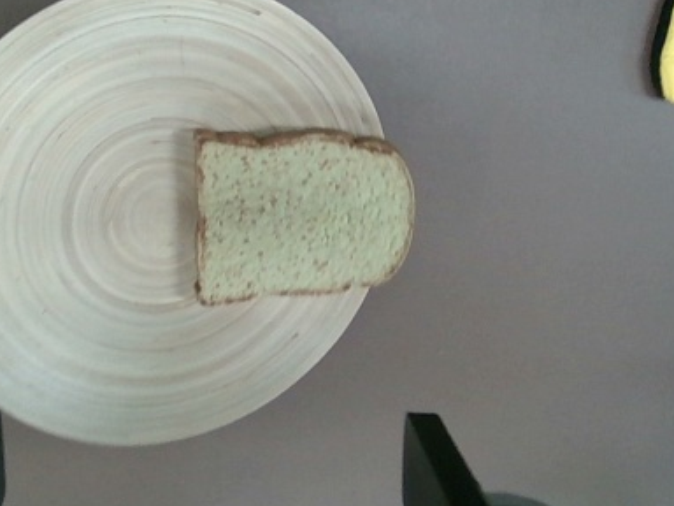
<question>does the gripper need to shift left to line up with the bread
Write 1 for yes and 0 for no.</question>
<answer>0</answer>
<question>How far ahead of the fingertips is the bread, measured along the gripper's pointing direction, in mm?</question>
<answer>283 millimetres</answer>
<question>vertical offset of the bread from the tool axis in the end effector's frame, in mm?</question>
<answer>up: 28 millimetres</answer>
